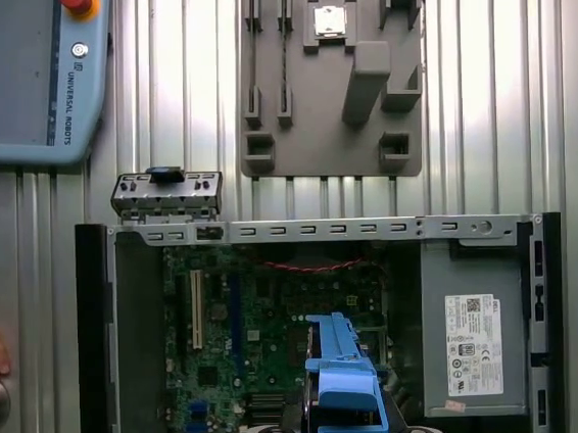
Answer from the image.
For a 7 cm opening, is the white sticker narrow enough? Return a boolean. True
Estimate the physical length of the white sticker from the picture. The maximum extent of the white sticker is roughly 7.7 cm.
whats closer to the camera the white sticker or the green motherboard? Of the white sticker and the green motherboard, the lower depth value goes to the white sticker.
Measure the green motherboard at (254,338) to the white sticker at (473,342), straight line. The 3D distance between the green motherboard and the white sticker comes to 23.6 cm.
